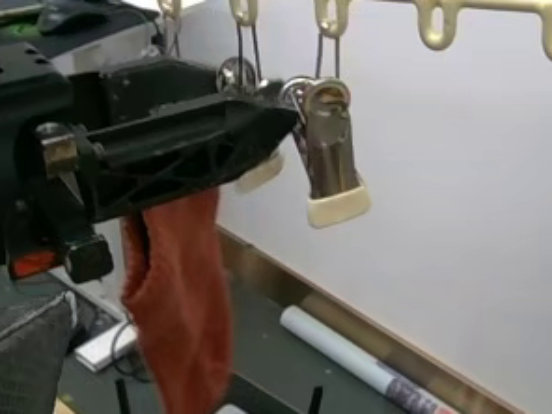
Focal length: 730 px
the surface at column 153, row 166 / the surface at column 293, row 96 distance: 50 mm.
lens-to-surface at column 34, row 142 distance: 198 mm.
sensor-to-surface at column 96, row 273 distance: 204 mm.
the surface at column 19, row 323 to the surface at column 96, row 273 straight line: 119 mm.
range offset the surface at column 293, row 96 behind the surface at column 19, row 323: 144 mm.
